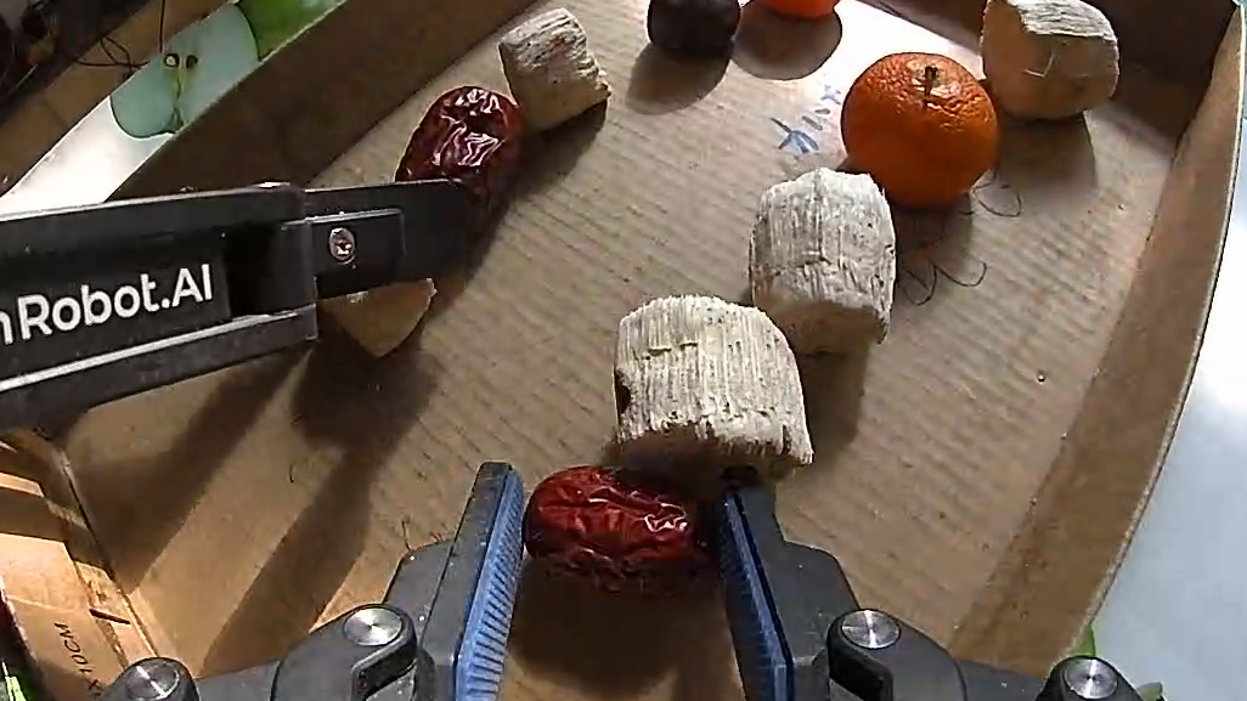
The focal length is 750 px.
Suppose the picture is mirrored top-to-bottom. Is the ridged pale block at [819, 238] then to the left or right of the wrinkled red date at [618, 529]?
right
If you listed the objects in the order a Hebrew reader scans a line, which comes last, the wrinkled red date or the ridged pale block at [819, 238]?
the wrinkled red date
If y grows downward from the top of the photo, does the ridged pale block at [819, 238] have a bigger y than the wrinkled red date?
no
